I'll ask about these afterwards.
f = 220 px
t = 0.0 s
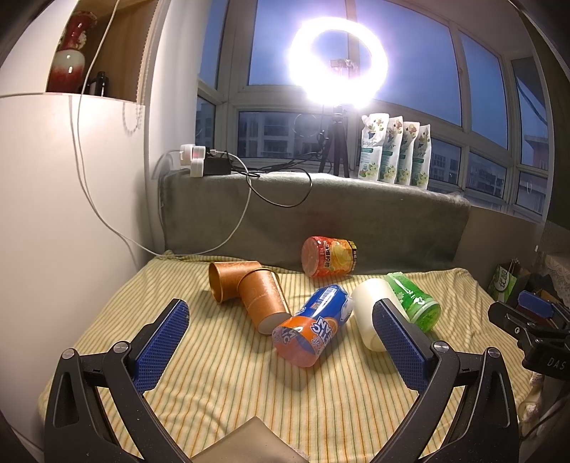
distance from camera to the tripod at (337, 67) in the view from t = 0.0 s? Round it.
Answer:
Approximately 0.50 metres.
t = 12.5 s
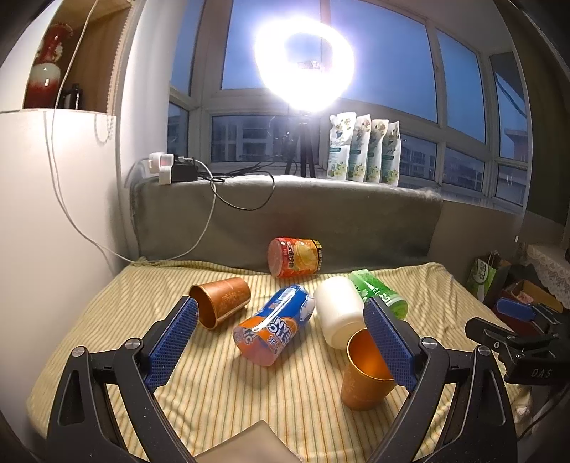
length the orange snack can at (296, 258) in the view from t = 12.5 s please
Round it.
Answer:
Approximately 0.11 metres.
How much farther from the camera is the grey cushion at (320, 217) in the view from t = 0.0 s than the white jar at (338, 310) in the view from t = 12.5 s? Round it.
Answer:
0.21 metres.
